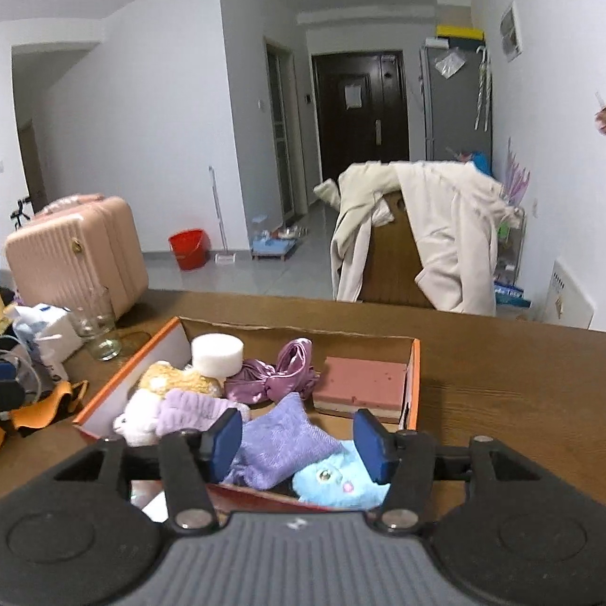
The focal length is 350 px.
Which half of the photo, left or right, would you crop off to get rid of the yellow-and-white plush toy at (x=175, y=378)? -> left
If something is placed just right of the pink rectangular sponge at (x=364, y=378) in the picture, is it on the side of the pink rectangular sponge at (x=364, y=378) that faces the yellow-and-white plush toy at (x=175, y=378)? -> no
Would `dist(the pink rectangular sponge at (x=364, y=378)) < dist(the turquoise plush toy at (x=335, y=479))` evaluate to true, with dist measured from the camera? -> no
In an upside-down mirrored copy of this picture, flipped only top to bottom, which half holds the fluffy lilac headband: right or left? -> left
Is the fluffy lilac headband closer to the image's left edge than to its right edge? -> yes
